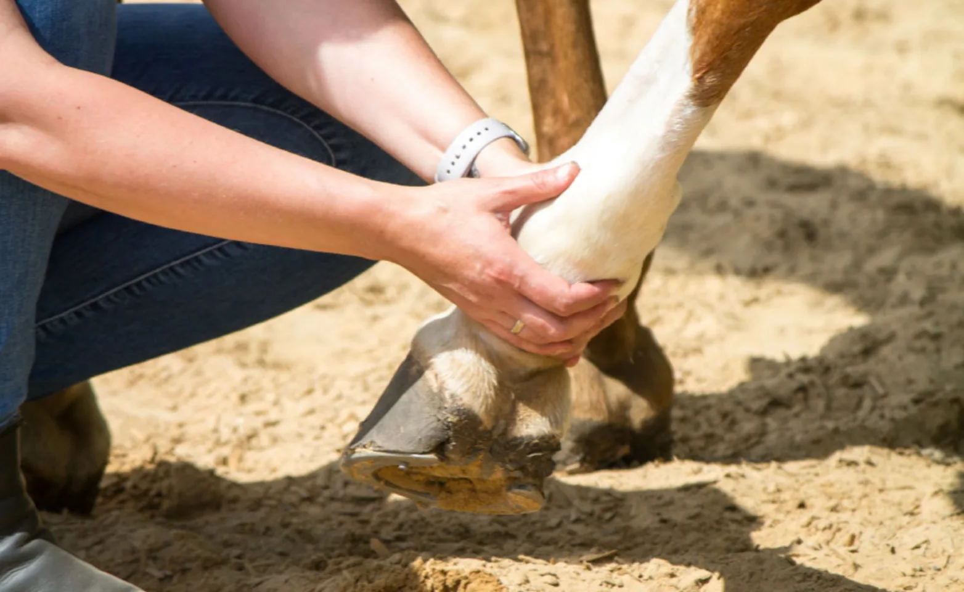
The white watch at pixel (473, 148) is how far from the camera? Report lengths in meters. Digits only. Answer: 1.076
